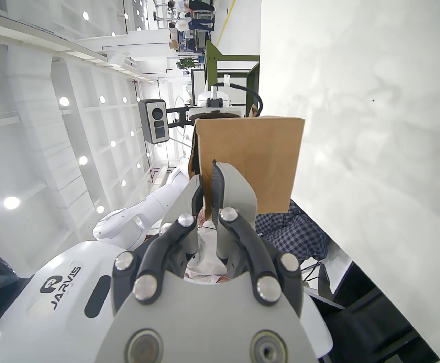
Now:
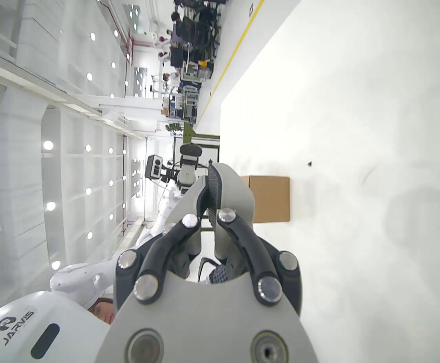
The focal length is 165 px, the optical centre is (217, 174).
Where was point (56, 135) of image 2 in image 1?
[69, 89]
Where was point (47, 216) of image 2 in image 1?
[83, 169]
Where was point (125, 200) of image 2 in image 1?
[148, 149]
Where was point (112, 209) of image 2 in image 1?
[138, 158]
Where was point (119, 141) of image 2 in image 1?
[131, 88]
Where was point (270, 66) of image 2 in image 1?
out of view
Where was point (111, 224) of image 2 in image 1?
[140, 172]
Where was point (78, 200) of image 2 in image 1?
[106, 153]
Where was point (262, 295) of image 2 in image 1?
on the gripper
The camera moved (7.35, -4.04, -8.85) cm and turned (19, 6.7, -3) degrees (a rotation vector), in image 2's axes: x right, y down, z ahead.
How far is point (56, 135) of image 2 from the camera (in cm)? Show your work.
In image 1: (69, 89)
Lens distortion: too large to triangulate
Depth ≈ 400.4 cm
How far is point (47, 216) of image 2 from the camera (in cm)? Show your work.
In image 1: (83, 169)
Lens distortion: too large to triangulate
Depth ≈ 381.0 cm
